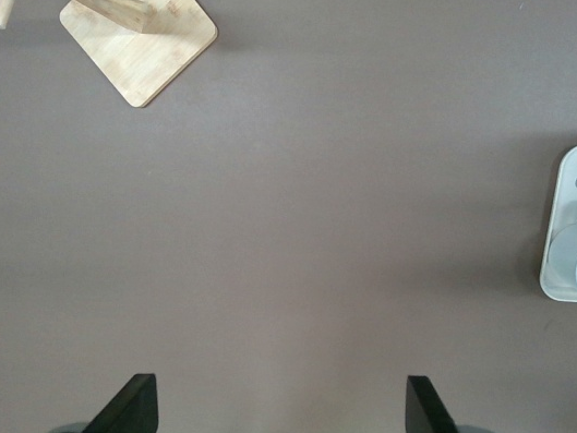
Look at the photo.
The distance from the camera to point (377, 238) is 23.8 in.
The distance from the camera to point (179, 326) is 26.1 in.
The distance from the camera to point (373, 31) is 22.2 in.
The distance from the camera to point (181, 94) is 23.9 in.
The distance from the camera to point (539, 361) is 23.7 in.
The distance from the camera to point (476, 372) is 24.3 in.
